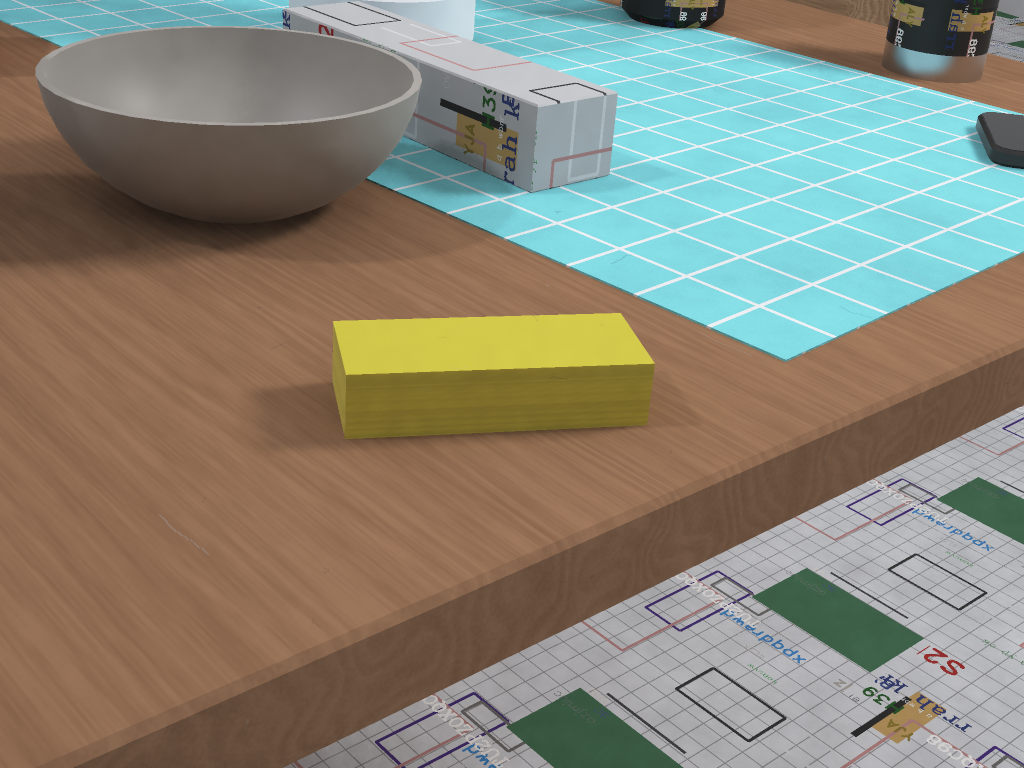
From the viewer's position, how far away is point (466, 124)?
57.5cm

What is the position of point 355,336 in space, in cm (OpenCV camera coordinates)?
(-4.3, -1.3, 38.3)

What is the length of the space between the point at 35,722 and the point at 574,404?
170 millimetres

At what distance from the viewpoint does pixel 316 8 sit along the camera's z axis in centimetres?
66.3

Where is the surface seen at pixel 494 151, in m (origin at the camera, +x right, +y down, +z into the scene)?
(-0.007, -0.095, 0.566)

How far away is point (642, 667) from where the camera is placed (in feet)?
4.264

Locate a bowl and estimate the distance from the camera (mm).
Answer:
(229, 91), 571 mm

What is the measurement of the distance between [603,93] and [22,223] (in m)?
0.231

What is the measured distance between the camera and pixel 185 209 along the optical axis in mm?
485

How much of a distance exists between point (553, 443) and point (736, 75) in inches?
17.03

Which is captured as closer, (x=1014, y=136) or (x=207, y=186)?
(x=207, y=186)

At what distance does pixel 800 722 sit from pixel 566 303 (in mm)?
885

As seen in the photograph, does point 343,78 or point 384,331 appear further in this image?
point 343,78

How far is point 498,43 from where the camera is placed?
2.559ft

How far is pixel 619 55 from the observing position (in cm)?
77.4

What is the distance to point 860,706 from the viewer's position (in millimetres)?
1271

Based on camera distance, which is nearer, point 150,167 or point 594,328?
point 594,328

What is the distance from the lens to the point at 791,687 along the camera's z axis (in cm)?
128.9
